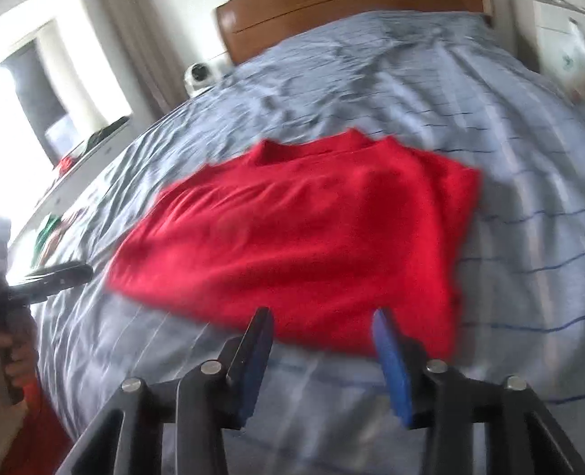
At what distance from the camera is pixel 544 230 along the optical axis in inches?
6.02

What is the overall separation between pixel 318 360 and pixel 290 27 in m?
1.906

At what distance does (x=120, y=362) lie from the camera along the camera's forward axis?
211mm

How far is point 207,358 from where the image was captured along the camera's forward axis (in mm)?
187

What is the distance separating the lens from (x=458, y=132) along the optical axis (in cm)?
27.5

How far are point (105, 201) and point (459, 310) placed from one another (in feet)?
2.463

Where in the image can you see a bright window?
[25, 82]

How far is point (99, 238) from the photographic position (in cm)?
44.5

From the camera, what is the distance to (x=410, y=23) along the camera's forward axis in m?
0.933

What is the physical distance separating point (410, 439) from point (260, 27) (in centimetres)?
210.0

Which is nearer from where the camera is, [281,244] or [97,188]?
[281,244]

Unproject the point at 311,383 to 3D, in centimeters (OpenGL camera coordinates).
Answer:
(1.0, -8.8, -15.0)

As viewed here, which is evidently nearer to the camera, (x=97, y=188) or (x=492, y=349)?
(x=492, y=349)

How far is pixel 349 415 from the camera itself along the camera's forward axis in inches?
5.06

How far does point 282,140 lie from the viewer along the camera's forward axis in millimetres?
410

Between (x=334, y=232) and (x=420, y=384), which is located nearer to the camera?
(x=420, y=384)

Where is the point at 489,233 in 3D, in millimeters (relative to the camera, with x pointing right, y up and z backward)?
(155, 4, -179)

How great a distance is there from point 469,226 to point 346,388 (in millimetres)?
154
